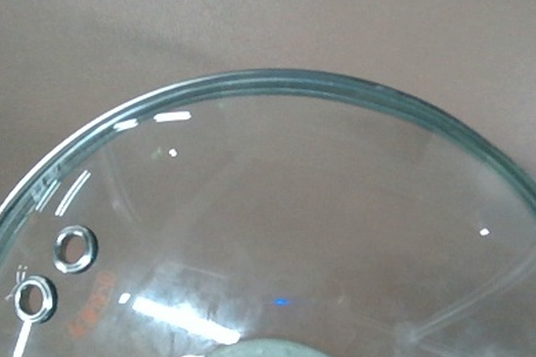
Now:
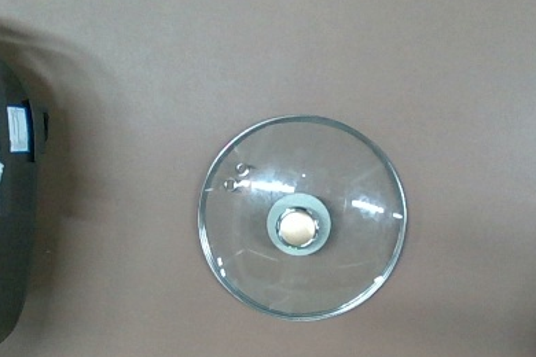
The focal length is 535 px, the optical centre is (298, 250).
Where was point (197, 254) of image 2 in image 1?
hidden
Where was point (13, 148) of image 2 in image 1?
out of view
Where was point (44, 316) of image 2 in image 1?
out of view
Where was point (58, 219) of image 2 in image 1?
out of view
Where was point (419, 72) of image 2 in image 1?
[438, 33]
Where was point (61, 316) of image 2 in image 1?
out of view
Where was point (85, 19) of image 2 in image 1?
out of view
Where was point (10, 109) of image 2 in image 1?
out of view
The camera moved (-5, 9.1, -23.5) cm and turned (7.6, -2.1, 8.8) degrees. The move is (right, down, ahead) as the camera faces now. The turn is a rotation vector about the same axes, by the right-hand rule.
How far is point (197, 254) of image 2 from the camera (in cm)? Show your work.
Same point in image 1: hidden, so can't triangulate
Depth by eye ≈ 63.5 cm
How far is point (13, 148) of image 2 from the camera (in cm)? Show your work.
Same point in image 1: out of view, so can't triangulate
Depth by eye ≈ 51.0 cm
